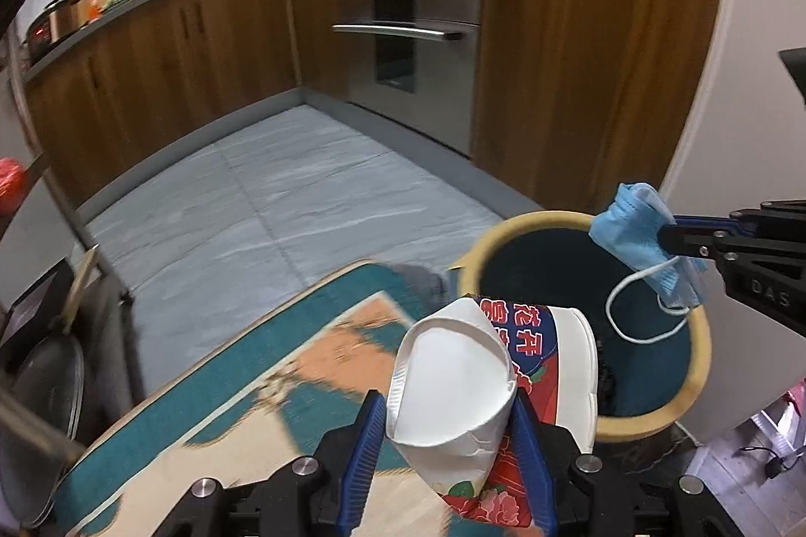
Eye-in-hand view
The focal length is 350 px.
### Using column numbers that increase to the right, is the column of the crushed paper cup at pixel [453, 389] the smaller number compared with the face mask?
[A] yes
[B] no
[A]

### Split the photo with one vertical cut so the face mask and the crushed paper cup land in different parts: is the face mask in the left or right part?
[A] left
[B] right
[B]

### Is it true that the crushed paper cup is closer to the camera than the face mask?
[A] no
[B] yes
[B]

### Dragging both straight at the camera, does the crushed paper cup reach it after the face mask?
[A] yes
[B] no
[B]

